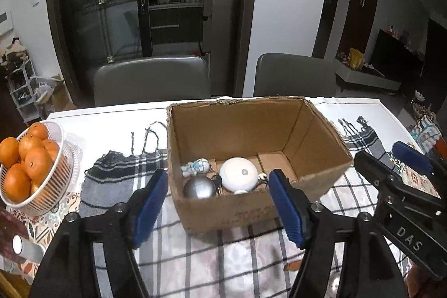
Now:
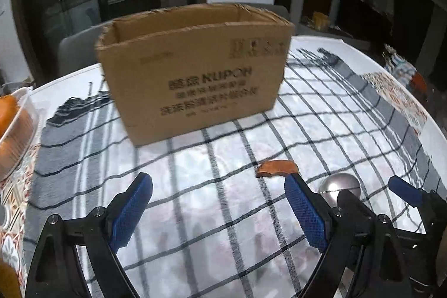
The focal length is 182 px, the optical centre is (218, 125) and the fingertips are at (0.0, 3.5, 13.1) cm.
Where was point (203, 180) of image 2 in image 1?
[244, 270]
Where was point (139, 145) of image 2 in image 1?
[192, 233]
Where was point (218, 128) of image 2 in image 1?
[261, 225]
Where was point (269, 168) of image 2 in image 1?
[294, 267]
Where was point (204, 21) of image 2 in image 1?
[267, 115]
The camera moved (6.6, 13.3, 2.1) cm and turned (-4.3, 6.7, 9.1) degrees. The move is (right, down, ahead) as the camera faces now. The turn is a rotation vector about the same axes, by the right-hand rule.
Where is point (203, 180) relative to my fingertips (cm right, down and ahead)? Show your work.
Match in image 1: (244, 270)
Lens distortion: too large to triangulate
Depth ≈ 21.1 cm
Right of the camera ≈ -1.8 cm
Down from the camera ≈ 6.6 cm
Offset = (right, down, depth) - fingertips = (-1.8, 6.6, 21.1) - (0.0, 3.5, 13.1) = (-1.8, 3.1, 8.0) cm
Between the fingers? no
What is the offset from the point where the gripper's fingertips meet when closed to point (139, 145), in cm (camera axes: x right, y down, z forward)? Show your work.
Match in image 1: (192, 233)
Lens distortion: too large to triangulate
Depth ≈ 24.2 cm
Right of the camera ≈ -11.3 cm
Down from the camera ≈ 2.9 cm
Offset = (right, down, depth) - fingertips = (-11.3, 2.9, 24.2) - (0.0, 3.5, 13.1) = (-11.3, -0.6, 11.1) cm
Between the fingers? no
